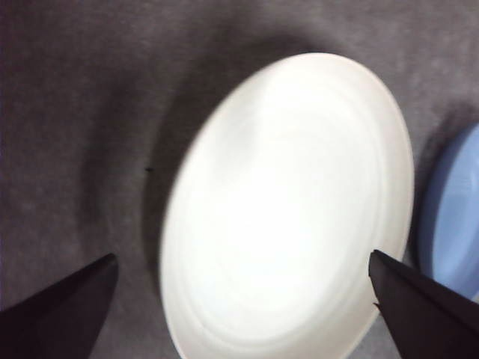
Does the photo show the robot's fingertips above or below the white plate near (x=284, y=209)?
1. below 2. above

1

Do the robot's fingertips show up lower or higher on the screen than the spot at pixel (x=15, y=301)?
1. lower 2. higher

2

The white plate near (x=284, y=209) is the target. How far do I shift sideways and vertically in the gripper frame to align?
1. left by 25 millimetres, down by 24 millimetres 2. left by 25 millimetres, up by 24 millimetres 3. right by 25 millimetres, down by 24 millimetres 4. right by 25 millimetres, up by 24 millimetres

3

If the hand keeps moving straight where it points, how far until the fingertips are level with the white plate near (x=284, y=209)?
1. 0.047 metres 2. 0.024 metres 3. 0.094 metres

3

